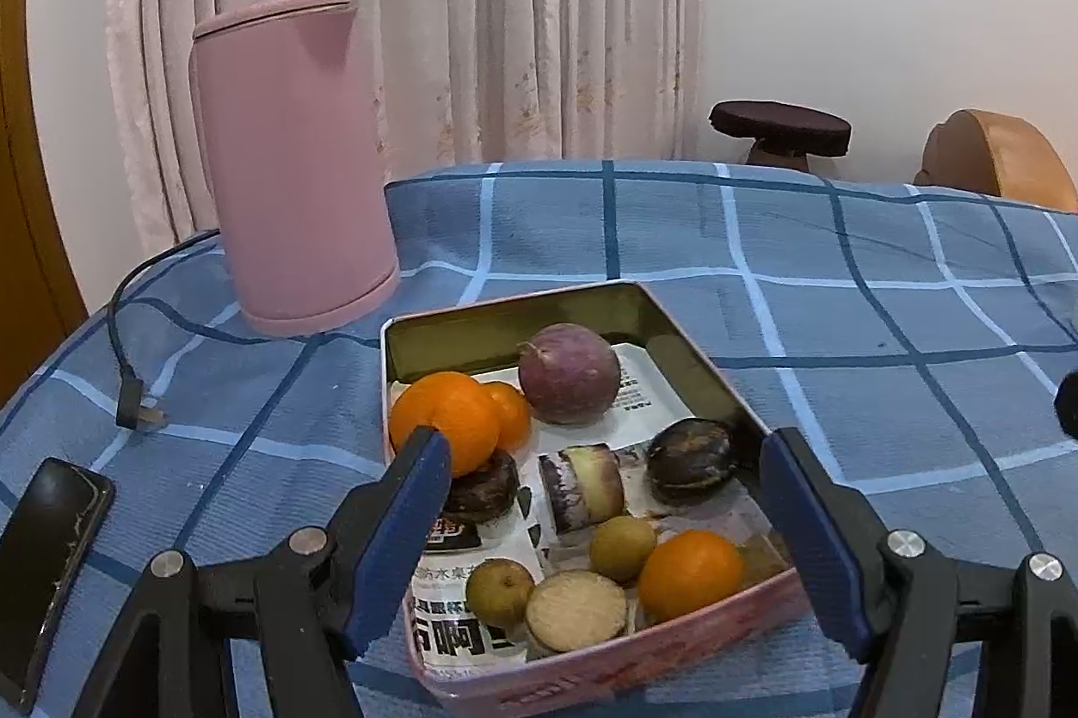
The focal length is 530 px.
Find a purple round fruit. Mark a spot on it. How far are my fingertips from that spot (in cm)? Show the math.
Where the fingertips would meet: at (601, 434), depth ≈ 13.1 cm
Purple round fruit: at (568, 372), depth ≈ 24.4 cm
Ahead = object depth − fingertip depth = 24.4 − 13.1 = 11.3 cm
Right of the fingertips ≈ -1.6 cm
Down from the fingertips ≈ 0.1 cm
Distance = √(ahead² + right² + down²) = √(11.3² + (-1.6)² + 0.1²) = 11.4 cm
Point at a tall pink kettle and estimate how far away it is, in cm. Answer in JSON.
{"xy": [292, 168], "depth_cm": 29.0}
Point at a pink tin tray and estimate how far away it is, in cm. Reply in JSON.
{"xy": [688, 355], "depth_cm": 26.2}
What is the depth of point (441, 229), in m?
0.441
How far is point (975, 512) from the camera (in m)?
0.204
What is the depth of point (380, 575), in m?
0.073
